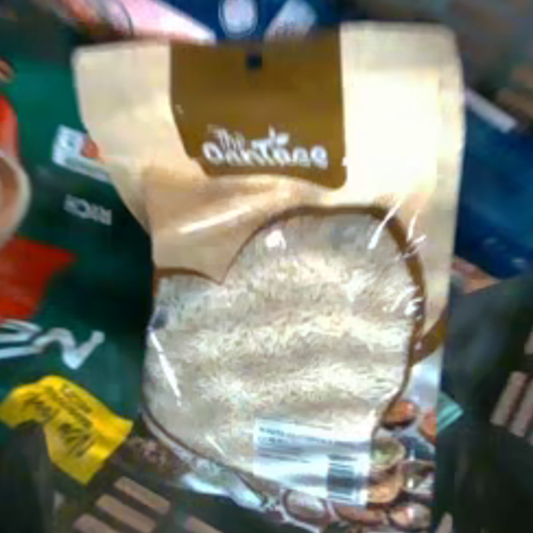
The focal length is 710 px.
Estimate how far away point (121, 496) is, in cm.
29.8
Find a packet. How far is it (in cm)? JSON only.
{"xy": [278, 145], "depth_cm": 28.8}
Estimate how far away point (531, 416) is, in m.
0.29
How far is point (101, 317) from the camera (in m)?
0.30
